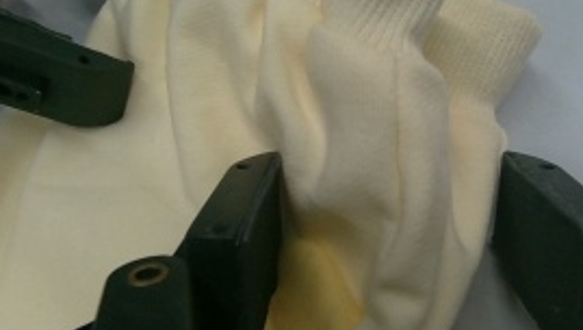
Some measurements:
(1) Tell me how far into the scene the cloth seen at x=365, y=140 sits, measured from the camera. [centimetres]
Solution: 7.8
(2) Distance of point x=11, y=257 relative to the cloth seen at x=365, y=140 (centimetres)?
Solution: 9.0
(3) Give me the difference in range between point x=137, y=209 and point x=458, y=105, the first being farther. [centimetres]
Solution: 2.2
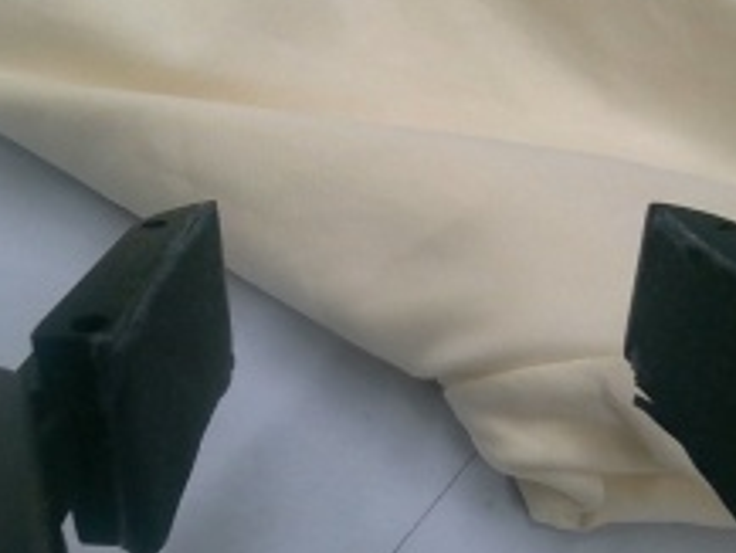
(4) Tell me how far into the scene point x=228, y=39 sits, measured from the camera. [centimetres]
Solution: 18.6
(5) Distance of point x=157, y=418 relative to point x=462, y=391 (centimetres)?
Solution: 8.1
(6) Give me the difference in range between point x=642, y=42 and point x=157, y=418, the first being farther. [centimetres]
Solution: 12.2
